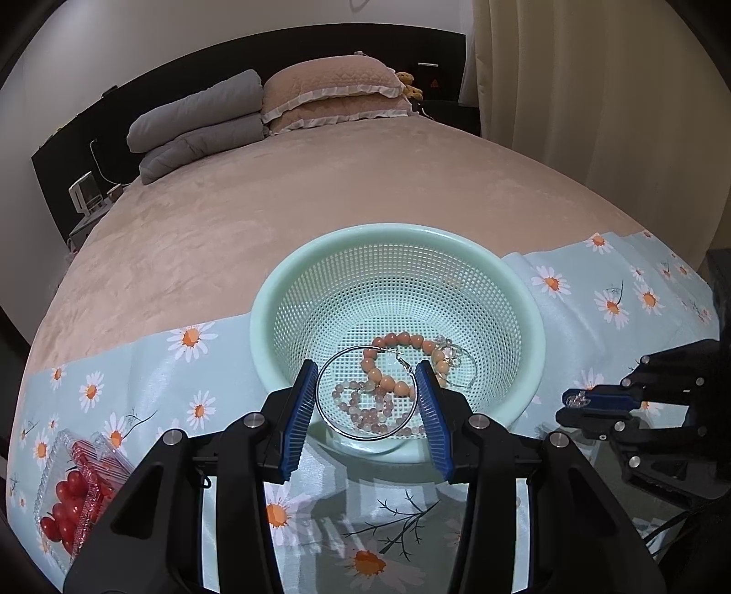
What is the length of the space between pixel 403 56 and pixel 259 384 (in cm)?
186.6

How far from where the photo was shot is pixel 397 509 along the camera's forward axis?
15.4 centimetres

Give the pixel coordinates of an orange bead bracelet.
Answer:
(388, 365)

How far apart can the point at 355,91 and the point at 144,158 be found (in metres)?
0.987

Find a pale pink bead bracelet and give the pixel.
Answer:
(365, 411)

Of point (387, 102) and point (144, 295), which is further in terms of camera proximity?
point (387, 102)

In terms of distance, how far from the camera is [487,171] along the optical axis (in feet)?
1.814

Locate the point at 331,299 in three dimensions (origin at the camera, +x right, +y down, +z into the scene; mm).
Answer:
(-32, 2, 271)

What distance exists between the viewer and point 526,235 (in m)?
0.369

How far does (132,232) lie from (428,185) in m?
0.701

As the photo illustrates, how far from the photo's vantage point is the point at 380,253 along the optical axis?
0.884 ft

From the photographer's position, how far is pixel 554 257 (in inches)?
12.76

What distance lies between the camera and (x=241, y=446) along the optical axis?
2.53 inches

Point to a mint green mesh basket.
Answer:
(530, 320)

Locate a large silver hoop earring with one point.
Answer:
[335, 420]

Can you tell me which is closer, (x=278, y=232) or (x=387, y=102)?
(x=278, y=232)

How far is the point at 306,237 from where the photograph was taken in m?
0.383

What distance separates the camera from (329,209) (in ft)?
1.445

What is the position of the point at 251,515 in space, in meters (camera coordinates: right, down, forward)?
(-0.024, 0.046, 0.043)

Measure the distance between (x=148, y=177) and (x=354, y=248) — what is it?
1178 mm

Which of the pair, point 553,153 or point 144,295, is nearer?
point 144,295
